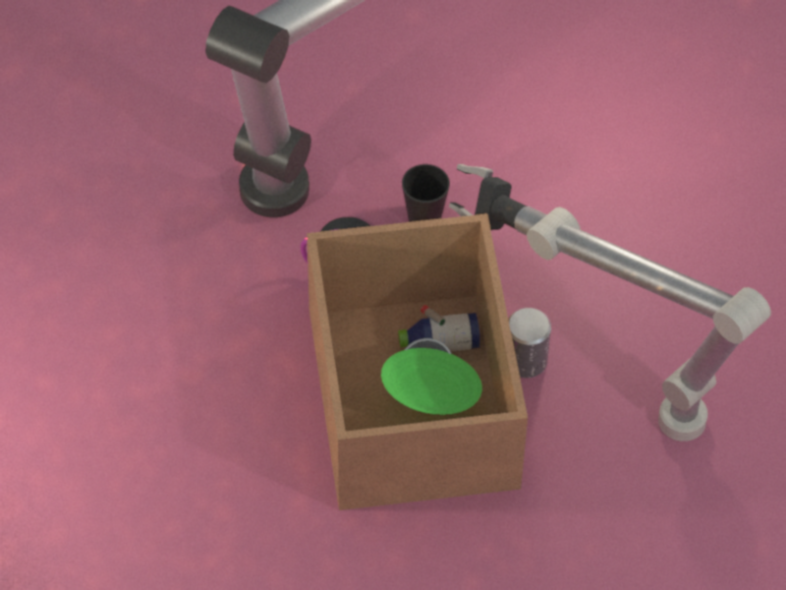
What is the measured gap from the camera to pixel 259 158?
4521 mm

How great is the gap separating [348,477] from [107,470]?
1.361ft

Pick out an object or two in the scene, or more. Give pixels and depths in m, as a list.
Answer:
- bottle (448, 334): 4.422 m
- battery (432, 315): 4.428 m

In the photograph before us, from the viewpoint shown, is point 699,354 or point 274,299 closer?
point 699,354

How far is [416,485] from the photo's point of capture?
426.2cm

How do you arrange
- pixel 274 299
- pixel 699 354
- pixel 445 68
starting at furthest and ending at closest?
pixel 445 68 > pixel 274 299 > pixel 699 354

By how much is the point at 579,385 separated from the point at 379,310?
0.367 meters

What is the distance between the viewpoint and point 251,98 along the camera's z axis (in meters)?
4.337

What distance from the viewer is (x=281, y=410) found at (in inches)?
173.30

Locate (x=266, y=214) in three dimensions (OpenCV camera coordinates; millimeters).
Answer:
(-221, -140, 4617)

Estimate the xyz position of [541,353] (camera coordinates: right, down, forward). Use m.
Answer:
(0.247, 0.097, 4.389)

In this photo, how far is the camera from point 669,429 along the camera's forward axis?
4357mm

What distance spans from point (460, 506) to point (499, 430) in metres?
0.203

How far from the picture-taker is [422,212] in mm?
4558

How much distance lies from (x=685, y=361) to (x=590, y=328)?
0.557 ft

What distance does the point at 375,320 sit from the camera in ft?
14.774

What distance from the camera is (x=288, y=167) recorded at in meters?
4.518

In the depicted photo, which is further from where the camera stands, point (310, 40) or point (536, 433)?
point (310, 40)
